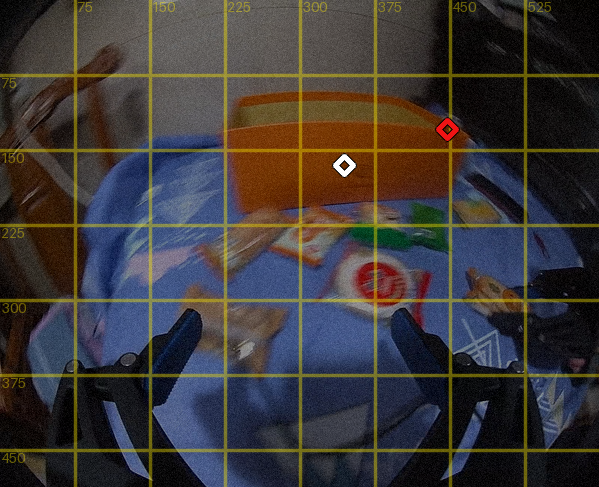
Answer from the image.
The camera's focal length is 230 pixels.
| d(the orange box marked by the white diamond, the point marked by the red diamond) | 20.7 centimeters |
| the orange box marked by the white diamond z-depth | 25.8 centimeters |
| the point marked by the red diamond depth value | 27.4 centimeters |
